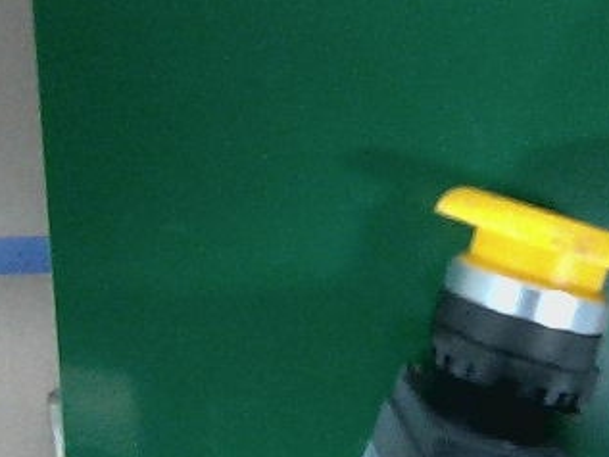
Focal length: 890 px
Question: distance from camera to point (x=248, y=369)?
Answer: 17.4 centimetres

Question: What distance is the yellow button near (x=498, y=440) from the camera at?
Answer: 15.0 centimetres

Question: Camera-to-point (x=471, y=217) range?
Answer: 16.4 centimetres

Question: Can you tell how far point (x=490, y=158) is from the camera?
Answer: 16.8 centimetres

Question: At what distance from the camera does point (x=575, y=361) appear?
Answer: 15.6 centimetres

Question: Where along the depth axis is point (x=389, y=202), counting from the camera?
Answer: 17.0 centimetres

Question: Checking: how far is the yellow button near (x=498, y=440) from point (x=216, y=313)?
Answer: 5.9 centimetres

